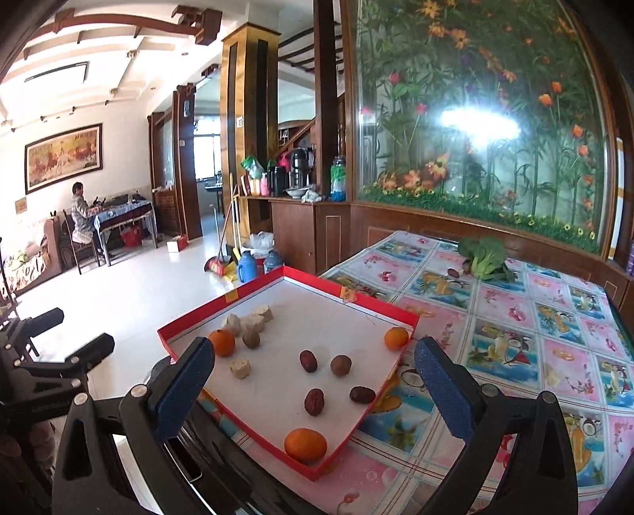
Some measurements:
**Question:** whether the surface at (341, 131) is farther from the viewer than the surface at (459, 203)
**Answer:** yep

**Question:** Is the surface at (240, 234) at less than 4.6 feet from the camera?
**Answer:** nope

**Question:** Range to the surface at (365, 85)? In feet, please.
**Answer:** Depth: 4.1 feet.

**Question:** The surface at (235, 300) is how far from the camera? In feet, please.
**Answer:** About 1.2 feet.

**Question:** Is the surface at (134, 161) more than 5 feet from where the picture was taken?
**Answer:** yep

**Question:** the depth at the surface at (288, 430)? In feet, please.
**Answer:** Somewhere near 0.6 feet.

